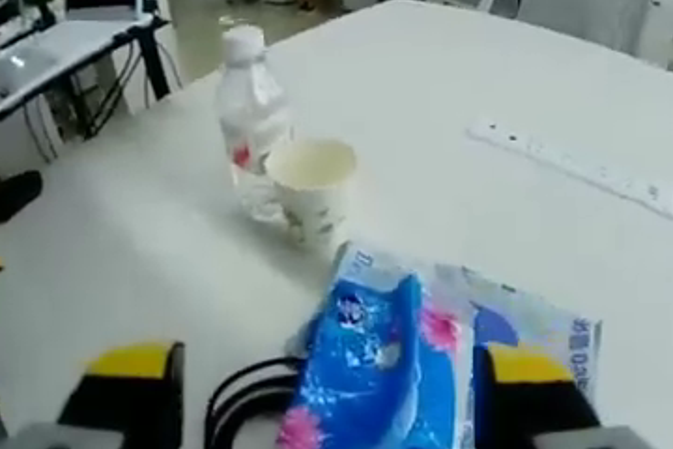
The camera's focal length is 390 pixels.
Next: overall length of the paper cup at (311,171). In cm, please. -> 8.8cm
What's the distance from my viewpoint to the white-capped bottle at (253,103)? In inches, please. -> 11.7in
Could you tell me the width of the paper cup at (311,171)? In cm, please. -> 5.4cm
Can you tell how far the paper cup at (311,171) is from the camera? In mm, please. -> 303mm
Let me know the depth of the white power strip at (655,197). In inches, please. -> 13.6in
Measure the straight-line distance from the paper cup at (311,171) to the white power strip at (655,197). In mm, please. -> 408mm
